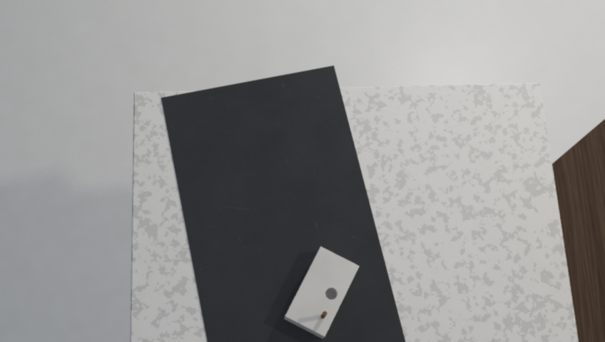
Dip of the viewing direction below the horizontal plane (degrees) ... 73 degrees
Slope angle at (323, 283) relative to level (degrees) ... 0 degrees
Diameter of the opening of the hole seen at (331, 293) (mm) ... 15mm
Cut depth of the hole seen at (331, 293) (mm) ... 15mm
